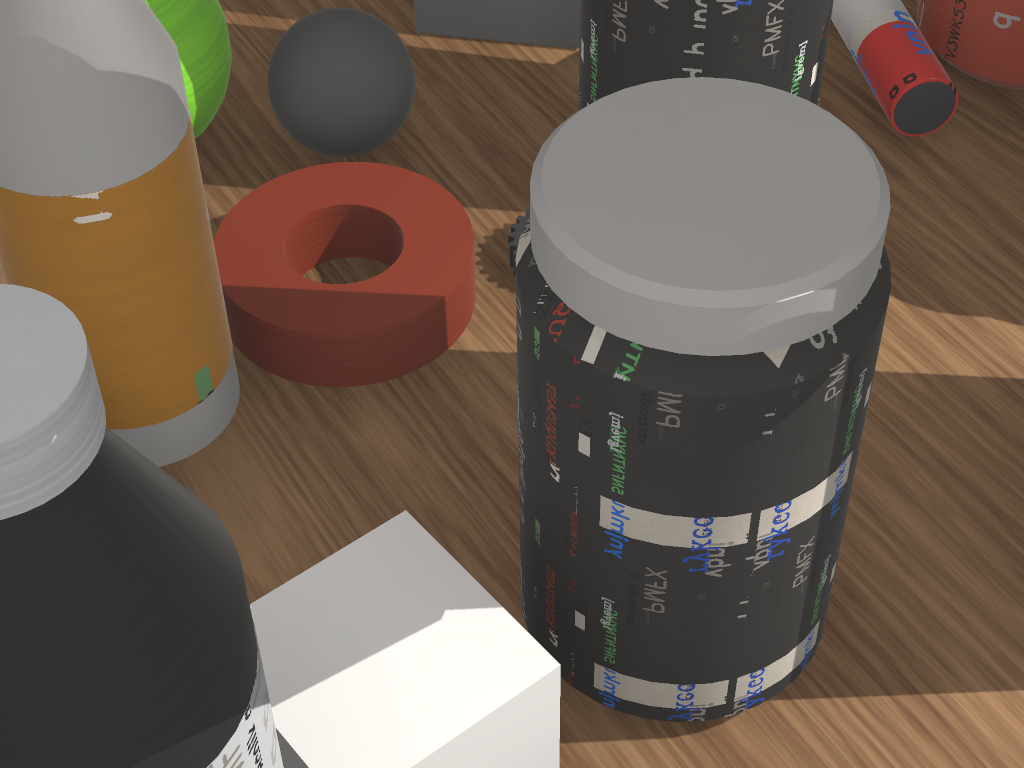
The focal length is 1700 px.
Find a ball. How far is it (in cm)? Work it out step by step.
Position in the image: (341, 82)
Edges: (267, 82), (414, 82)
Size in pixels = 414 − 267 = 147 px
Actual size ≈ 4.2 cm
Depth = focal length × actual size ÷ size in pixels = 1700 × 4.2 ÷ 147 = 48.6 cm
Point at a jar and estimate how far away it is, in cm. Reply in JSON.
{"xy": [693, 388], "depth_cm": 28.9}
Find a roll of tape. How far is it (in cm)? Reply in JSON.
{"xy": [351, 316], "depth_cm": 43.0}
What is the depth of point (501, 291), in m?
0.464
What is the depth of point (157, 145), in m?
0.362
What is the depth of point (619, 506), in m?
0.316
